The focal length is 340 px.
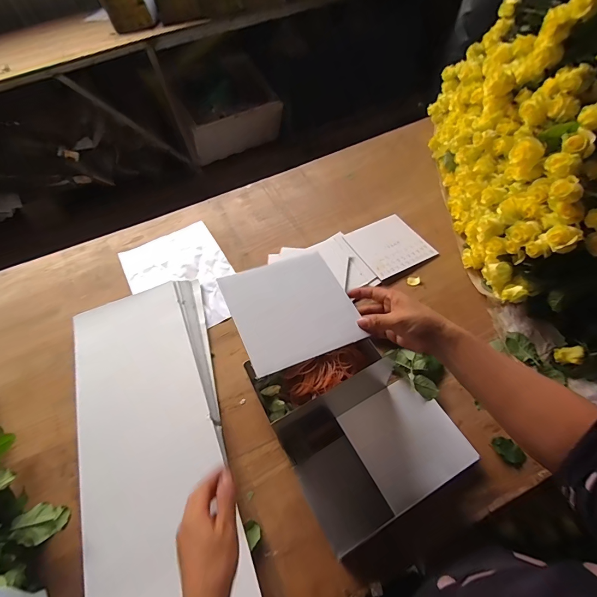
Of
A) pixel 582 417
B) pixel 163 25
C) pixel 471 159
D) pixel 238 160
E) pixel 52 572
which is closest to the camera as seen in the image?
pixel 582 417

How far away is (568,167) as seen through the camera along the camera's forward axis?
51.5cm

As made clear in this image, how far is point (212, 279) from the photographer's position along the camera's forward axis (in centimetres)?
78.4

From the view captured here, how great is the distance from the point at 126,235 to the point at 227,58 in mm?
1754

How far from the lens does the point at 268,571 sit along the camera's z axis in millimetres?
478

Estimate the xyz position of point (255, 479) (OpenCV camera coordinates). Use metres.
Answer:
(-0.069, 0.287, 0.545)

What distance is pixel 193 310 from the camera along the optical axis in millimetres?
718

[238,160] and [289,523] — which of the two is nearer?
[289,523]

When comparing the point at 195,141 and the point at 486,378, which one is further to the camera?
the point at 195,141

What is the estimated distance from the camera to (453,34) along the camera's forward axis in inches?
78.64

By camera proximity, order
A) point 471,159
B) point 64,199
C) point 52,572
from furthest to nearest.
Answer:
1. point 64,199
2. point 471,159
3. point 52,572

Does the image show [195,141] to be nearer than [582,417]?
No

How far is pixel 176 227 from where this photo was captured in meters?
0.907

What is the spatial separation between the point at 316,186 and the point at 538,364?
26.08 inches

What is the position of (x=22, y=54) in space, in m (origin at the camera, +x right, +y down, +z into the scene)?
(-1.167, -1.033, 1.451)

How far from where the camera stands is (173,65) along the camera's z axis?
1.817 metres

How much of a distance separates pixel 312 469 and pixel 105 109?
185.7 cm

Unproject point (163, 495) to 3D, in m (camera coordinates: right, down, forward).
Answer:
(-0.230, 0.338, 0.588)

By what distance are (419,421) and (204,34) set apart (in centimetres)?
187.8

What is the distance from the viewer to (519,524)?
1066 mm

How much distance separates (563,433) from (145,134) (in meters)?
2.023

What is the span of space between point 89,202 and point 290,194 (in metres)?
1.479

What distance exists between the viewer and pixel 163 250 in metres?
0.856
